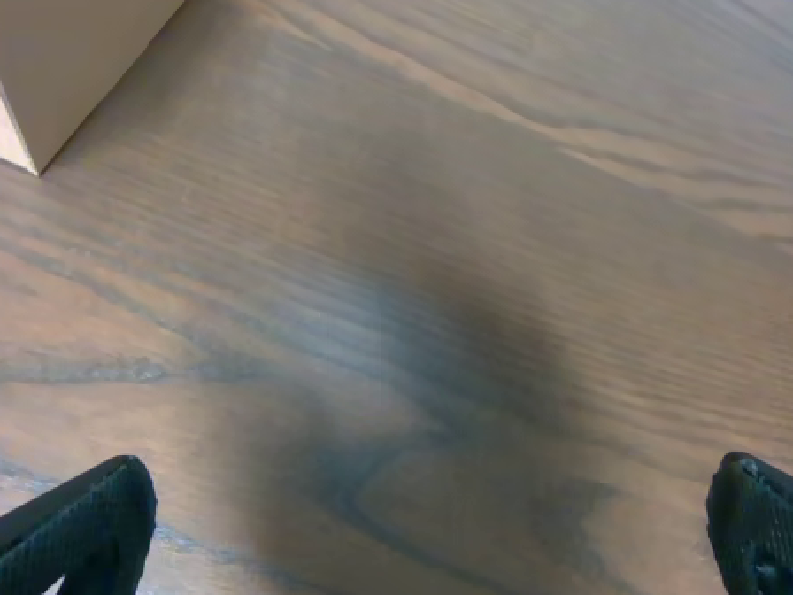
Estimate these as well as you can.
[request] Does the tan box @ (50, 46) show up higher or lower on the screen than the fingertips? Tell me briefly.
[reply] In the picture, the tan box @ (50, 46) appears higher than the fingertips.
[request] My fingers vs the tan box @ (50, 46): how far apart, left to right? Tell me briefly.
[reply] Probably 0.133 meters to the left.
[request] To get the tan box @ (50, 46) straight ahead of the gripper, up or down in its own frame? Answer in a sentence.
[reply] Move up.
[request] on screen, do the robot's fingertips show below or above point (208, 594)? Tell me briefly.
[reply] The robot's fingertips appear above point (208, 594) in the camera image.
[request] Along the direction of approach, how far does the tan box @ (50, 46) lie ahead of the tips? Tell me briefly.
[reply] Approximately 0.145 meters.
